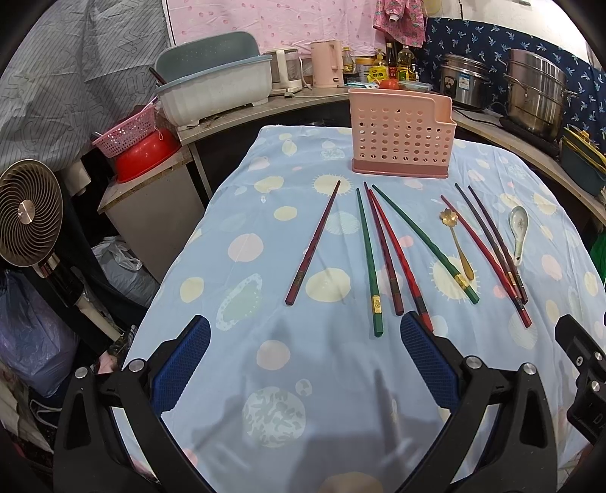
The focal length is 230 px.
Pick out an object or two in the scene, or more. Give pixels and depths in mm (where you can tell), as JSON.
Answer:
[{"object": "dish basin", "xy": [216, 91], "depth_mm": 587}, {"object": "gold spoon", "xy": [456, 243], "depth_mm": 253}, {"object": "fan", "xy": [28, 212]}, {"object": "pink perforated utensil holder", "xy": [402, 137], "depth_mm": 327}, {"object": "light blue spotted cloth", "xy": [265, 372], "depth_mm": 174}, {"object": "white ceramic spoon", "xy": [518, 233]}]

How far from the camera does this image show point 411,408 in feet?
0.45

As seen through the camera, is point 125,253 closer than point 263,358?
No

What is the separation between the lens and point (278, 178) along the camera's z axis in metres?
0.40

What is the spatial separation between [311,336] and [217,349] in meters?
0.09

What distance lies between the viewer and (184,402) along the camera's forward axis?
5.95 inches

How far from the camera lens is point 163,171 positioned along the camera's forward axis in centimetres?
60.3

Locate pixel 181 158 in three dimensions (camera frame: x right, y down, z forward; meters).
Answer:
(-0.391, -0.282, 0.639)

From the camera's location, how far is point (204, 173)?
27.00 inches

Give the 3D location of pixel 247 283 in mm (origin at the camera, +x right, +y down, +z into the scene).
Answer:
(-61, 41, 246)

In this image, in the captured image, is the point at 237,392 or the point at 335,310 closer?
the point at 237,392

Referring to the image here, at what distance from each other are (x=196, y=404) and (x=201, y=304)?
108 mm

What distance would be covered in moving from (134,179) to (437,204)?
33.59 inches

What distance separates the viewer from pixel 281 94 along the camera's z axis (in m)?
0.81

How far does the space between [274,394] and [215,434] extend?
64 millimetres

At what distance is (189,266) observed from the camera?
10.72 inches

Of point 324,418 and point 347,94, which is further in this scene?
point 347,94

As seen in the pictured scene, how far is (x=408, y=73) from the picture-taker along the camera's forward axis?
916 millimetres
